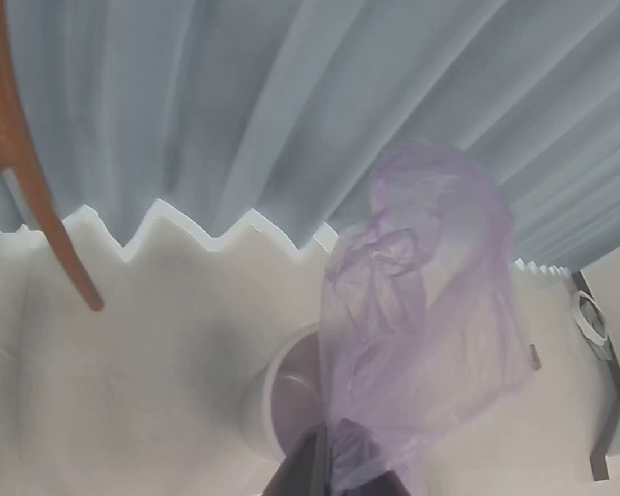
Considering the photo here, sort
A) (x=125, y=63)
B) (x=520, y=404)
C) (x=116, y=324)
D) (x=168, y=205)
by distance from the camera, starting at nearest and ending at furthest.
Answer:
1. (x=125, y=63)
2. (x=116, y=324)
3. (x=168, y=205)
4. (x=520, y=404)

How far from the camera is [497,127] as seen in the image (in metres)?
0.544

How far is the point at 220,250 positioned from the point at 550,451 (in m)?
1.371

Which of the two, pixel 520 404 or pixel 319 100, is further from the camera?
pixel 520 404

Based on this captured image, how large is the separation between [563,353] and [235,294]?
162.5 cm

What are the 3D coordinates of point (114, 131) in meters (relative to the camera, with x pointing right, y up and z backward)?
(-0.267, 0.163, -0.346)

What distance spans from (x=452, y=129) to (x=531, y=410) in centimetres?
104.7

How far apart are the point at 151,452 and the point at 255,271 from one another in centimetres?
42.6

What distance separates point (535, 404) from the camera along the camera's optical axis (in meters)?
0.830

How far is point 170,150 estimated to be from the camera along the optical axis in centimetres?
46.3

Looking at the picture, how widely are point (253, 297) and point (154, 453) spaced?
365mm

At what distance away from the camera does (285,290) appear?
0.680 metres

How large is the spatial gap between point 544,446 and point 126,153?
1505 millimetres

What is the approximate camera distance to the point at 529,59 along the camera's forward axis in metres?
0.347

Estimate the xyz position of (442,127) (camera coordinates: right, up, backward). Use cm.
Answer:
(24.3, 22.8, -49.3)

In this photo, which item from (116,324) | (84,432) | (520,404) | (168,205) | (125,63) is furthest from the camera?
(520,404)

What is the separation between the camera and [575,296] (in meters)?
1.532

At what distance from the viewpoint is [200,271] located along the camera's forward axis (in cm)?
60.6

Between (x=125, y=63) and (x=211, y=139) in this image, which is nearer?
(x=125, y=63)

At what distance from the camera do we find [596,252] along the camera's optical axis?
4.627 feet

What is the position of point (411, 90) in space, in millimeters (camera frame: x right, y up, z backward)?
(147, 237, -391)

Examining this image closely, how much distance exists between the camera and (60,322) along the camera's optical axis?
0.420 metres

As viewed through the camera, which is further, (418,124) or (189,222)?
(189,222)
